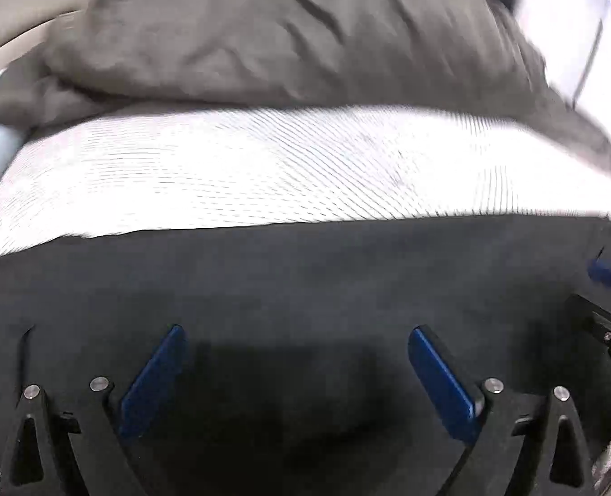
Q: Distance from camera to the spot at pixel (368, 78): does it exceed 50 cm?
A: No
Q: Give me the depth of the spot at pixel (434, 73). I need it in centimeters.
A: 34.0 cm
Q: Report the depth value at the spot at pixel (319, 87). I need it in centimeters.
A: 37.3 cm
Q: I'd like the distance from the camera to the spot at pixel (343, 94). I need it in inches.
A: 14.8 in
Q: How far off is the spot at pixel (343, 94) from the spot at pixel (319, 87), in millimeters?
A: 39 mm
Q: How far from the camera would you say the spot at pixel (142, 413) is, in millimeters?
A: 66 mm
